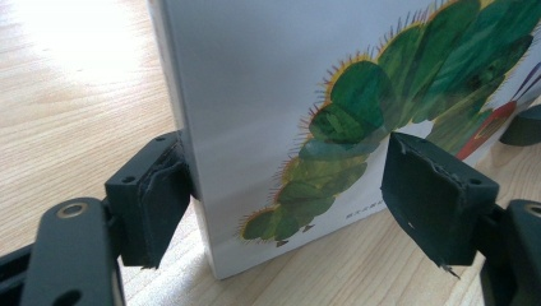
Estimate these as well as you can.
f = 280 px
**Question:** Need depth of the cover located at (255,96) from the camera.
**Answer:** Around 6.4 cm.

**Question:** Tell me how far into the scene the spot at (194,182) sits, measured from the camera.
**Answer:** Roughly 7.9 cm.

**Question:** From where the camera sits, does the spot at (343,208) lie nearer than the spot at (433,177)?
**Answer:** No

